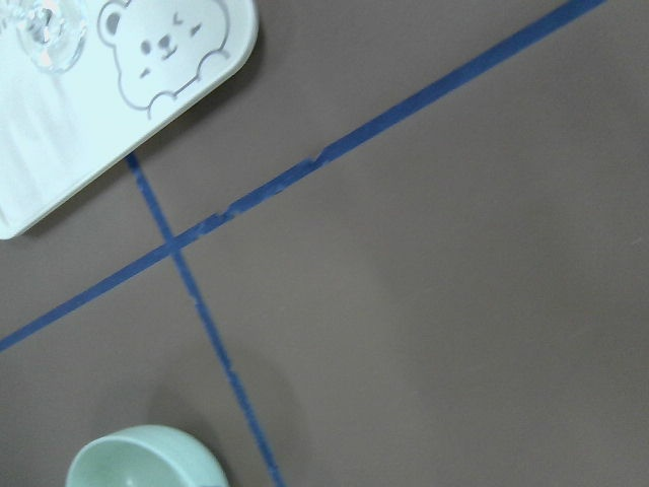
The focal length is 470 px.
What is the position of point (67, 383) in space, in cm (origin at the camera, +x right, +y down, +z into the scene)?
(-23.4, 12.8, 42.4)

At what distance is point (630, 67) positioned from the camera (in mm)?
241

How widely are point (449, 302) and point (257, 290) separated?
5.34 inches

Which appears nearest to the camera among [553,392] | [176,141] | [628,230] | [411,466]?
[628,230]

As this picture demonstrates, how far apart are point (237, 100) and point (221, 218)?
3.29 inches

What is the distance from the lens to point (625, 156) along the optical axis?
0.813 ft

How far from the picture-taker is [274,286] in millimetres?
334

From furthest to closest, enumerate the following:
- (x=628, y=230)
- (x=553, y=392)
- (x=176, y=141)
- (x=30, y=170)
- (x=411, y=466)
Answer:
(x=30, y=170) > (x=176, y=141) > (x=411, y=466) > (x=553, y=392) > (x=628, y=230)

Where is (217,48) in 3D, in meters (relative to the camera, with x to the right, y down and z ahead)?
(-0.073, -0.131, 0.318)

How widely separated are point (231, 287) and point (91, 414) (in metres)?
0.197

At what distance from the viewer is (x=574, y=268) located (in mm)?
264

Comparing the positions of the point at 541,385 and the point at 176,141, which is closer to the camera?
the point at 541,385

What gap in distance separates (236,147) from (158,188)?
75mm

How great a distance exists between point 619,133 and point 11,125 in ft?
1.486

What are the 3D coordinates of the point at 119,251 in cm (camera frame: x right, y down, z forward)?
(-16.7, 0.7, 38.0)

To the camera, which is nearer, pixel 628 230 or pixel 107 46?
pixel 628 230

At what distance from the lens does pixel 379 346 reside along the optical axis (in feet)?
1.025

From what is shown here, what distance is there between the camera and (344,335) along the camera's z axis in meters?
0.321

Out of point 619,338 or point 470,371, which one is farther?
point 470,371

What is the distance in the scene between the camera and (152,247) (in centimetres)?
36.7

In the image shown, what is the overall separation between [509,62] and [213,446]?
1.132ft

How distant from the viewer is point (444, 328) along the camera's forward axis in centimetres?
29.5

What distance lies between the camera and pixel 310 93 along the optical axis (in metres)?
0.304
